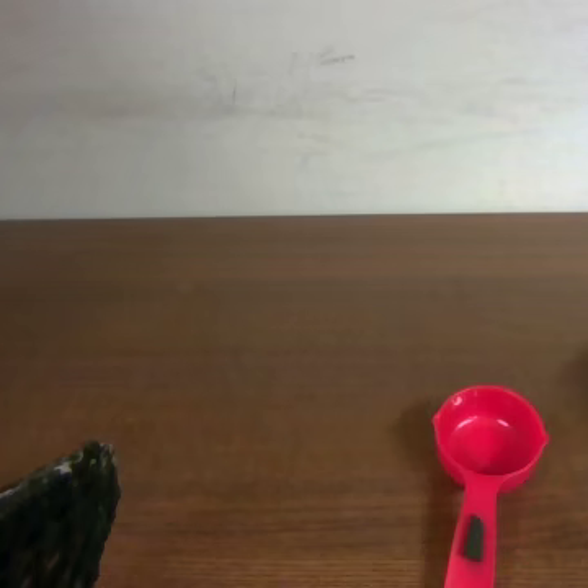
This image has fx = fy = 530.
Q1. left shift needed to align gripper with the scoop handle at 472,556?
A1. Nope

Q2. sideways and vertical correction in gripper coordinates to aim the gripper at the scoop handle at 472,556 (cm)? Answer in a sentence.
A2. The alignment correction needed for the scoop handle at 472,556 in the end effector's frame is 4.5 centimeters right and 13.6 centimeters down.

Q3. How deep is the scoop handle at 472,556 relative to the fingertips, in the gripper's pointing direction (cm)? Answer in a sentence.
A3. The forward offset of the scoop handle at 472,556 from the gripper's fingertips along the gripper's axis is 8.9 centimeters.

